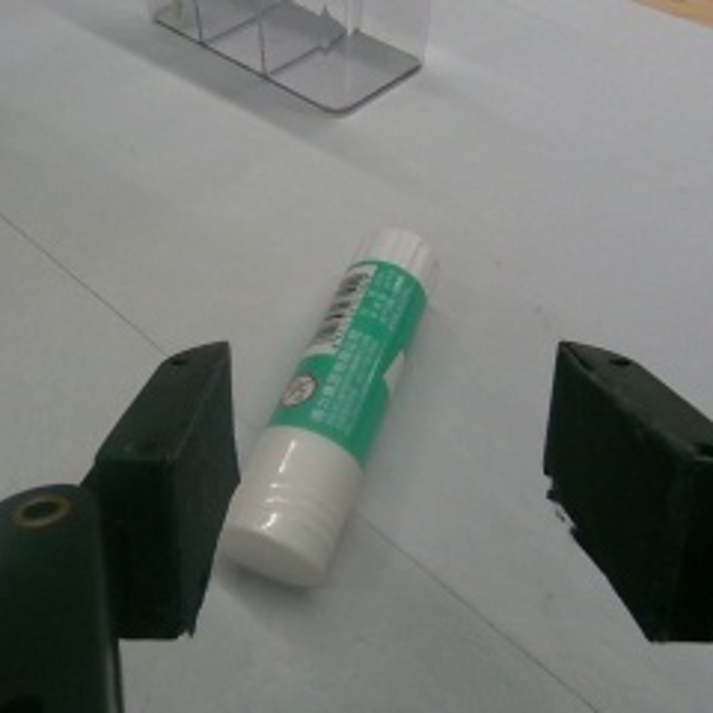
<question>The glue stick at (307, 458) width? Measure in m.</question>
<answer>~0.024 meters</answer>
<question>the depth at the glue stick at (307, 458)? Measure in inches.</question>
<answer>~5.5 inches</answer>
